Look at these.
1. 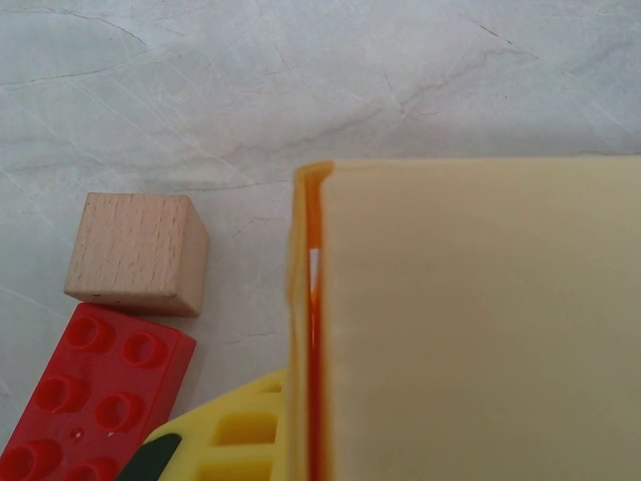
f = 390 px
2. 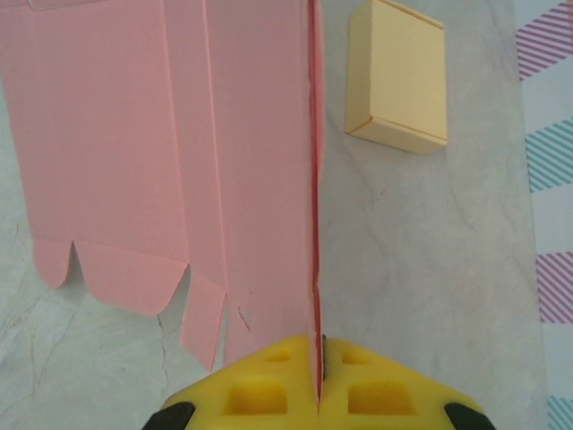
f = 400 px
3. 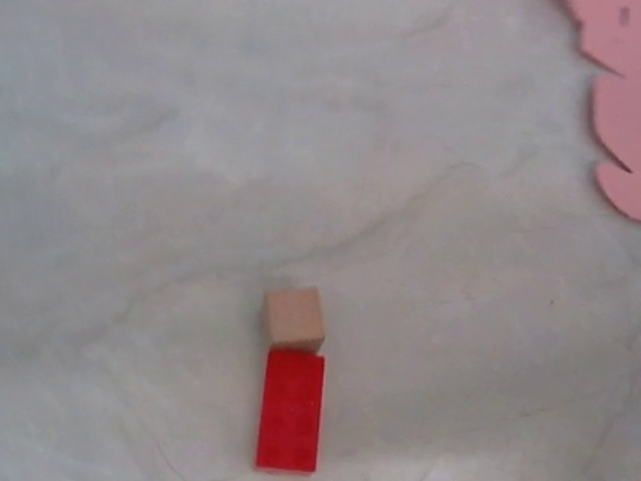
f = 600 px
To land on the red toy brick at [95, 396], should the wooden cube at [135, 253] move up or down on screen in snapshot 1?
Down

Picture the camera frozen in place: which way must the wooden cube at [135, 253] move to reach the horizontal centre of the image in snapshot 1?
Right

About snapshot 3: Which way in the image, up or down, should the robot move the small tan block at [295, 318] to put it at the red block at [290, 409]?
Down

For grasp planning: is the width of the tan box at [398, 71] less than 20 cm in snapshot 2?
Yes

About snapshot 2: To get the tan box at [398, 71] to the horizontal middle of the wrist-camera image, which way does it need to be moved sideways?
Left

